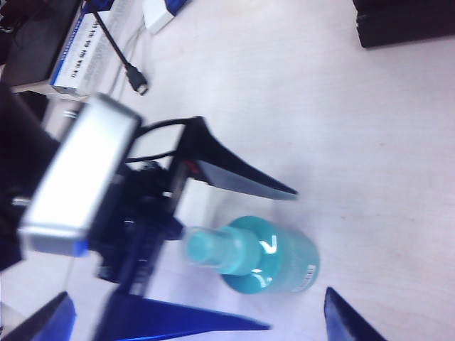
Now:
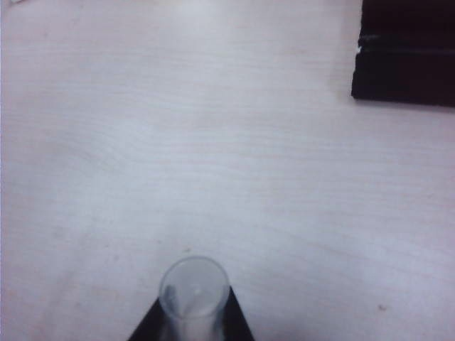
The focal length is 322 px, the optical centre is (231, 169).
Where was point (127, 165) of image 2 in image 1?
[250, 113]
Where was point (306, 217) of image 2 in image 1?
[344, 115]
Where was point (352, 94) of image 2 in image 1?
[362, 46]
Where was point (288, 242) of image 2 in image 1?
[337, 128]
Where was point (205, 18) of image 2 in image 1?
[273, 16]
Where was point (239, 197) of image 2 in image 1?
[310, 114]
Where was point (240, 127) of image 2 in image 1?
[305, 79]
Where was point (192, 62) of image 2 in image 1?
[271, 48]
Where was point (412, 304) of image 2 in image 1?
[395, 140]
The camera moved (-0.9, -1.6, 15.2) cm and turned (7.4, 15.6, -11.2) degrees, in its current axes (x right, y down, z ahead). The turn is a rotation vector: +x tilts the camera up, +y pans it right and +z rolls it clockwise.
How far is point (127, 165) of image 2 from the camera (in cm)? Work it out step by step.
Same point in image 1: (250, 113)
Lens distortion: small
Without the rotation = (250, 113) rotated by (-7.4, -15.6, 11.2) degrees = (169, 151)
Disparity in x = 169 - 127 = 42 px
Pixels from centre = 169 - 231 = -62 px
Depth = (focal length × move right - pixels from centre × move ahead) / disparity = (322 × (-0.9) - (-62) × 15.2) / 42 = (-289.8 - (-942.4)) / 42 = 652.6 / 42 = 15.5 cm
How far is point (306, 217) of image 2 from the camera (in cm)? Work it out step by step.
Same point in image 1: (344, 115)
Lens distortion: small
Without the rotation = (344, 115) rotated by (-7.4, -15.6, 11.2) degrees = (256, 172)
Disparity in x = 256 - 306 = -50 px
Pixels from centre = 256 - 231 = 25 px
Depth = (focal length × move right - pixels from centre × move ahead) / disparity = (322 × (-0.9) - 25 × 15.2) / (-50) = (-289.8 - 380) / (-50) = -669.8 / (-50) = 13.4 cm
